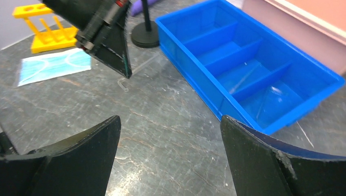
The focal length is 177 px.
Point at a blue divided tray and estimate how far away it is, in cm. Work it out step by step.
Pixel: (200, 81)
Opposite edges: (158, 17), (304, 115)
Apparent size = √((304 - 158)² + (115 - 17)²) = 176 px
Physical size ≈ 35.5 cm
Depth = focal length × physical size / apparent size = 177 × 35.5 / 176 = 35.7 cm
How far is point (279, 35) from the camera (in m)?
0.365
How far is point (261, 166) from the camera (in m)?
0.082
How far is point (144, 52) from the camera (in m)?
0.477
